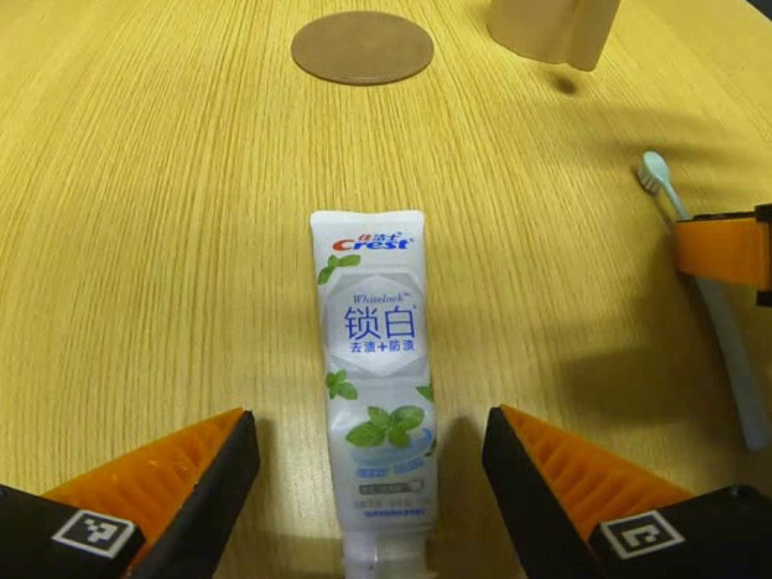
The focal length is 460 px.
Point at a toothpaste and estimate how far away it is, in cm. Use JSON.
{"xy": [368, 244], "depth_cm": 14.9}
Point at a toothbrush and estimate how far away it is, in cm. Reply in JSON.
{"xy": [655, 175], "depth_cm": 21.0}
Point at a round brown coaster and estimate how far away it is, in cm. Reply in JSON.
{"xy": [356, 46], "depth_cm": 26.3}
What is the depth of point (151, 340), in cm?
15.5
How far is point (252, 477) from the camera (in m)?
0.126
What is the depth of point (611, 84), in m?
0.269
